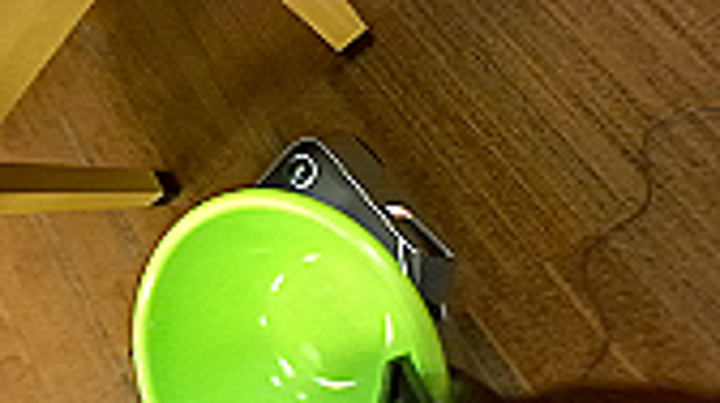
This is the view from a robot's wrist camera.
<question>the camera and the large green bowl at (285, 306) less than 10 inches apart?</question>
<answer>Yes.</answer>
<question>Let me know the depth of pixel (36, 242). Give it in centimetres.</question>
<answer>142.0</answer>
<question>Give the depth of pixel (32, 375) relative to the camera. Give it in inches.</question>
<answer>58.2</answer>
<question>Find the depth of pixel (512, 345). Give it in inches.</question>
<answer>30.5</answer>
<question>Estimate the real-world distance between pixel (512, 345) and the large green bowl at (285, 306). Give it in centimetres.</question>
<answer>72.5</answer>
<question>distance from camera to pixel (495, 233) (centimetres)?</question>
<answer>77.7</answer>
